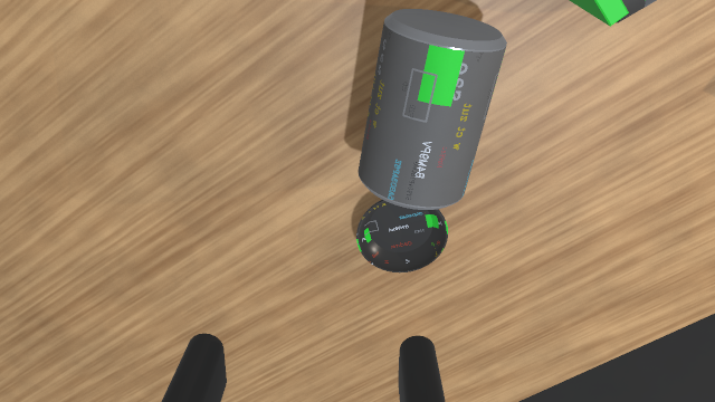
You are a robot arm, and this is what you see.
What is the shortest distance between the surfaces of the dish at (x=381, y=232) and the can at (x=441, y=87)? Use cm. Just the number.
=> 2.1
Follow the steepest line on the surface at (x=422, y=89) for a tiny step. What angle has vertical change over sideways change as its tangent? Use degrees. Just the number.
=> 19
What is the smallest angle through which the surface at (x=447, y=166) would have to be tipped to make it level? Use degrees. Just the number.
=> 21
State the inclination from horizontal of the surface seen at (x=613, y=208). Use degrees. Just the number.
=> 0
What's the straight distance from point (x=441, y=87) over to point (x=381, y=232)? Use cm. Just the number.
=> 16.3
